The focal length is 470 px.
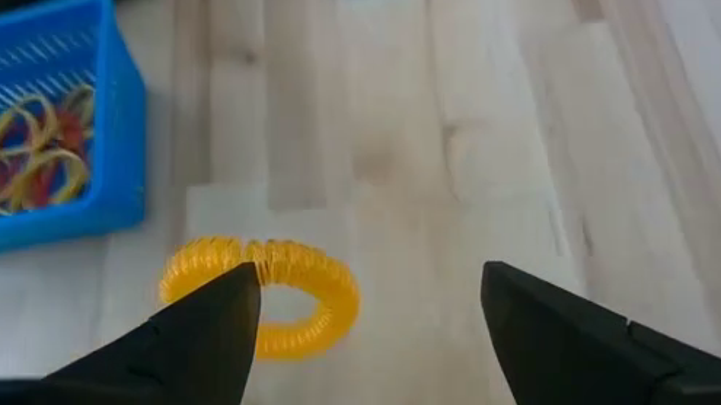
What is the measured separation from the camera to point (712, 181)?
0.683 ft

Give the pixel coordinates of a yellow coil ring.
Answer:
(264,293)

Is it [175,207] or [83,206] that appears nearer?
[83,206]

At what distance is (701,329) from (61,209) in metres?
0.253

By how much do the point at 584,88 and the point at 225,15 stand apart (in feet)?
0.658

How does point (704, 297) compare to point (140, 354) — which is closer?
point (140, 354)

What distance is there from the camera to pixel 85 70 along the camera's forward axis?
0.248 meters

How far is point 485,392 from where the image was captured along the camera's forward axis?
0.629ft

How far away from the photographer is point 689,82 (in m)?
0.224

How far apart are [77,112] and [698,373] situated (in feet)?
0.920

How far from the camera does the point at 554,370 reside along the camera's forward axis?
0.081 meters

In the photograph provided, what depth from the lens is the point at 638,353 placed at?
67mm

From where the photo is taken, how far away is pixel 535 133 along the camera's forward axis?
225 mm

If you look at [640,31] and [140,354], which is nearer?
[140,354]

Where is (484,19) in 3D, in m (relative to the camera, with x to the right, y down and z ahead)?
(0.064, -0.096, 0.250)

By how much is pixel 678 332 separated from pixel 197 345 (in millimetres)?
194

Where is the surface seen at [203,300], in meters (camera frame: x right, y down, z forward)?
(-0.028, 0.017, 0.081)

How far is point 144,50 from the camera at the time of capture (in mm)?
274
